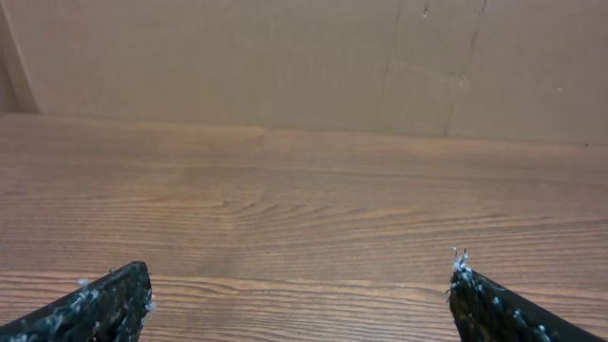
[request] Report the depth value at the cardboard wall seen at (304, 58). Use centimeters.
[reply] 56.0 cm.
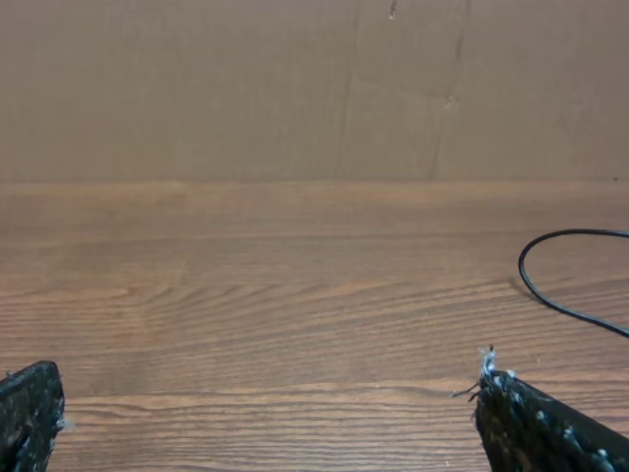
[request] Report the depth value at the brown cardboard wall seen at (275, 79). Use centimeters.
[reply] 55.9 cm.
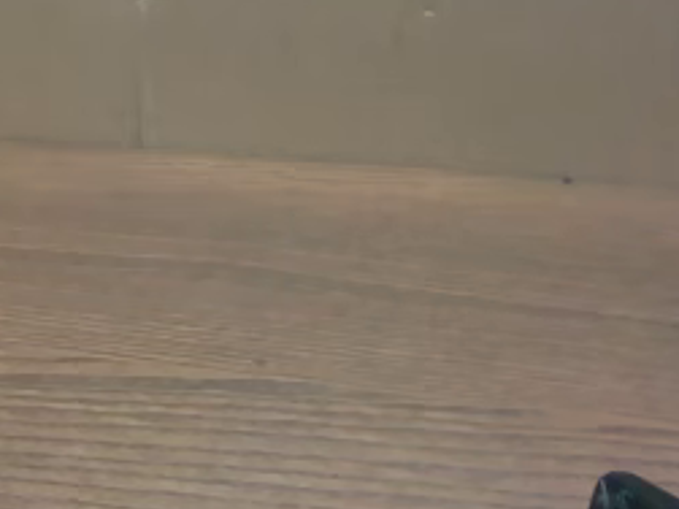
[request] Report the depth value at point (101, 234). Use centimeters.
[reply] 52.1 cm.
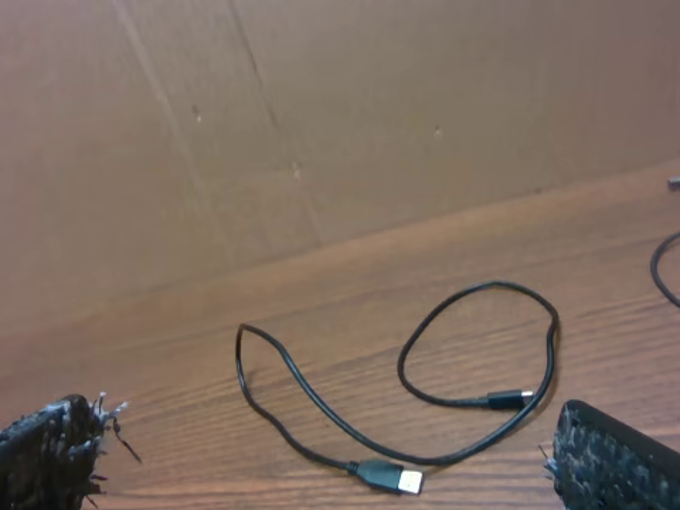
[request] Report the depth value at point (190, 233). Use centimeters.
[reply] 68.2 cm.
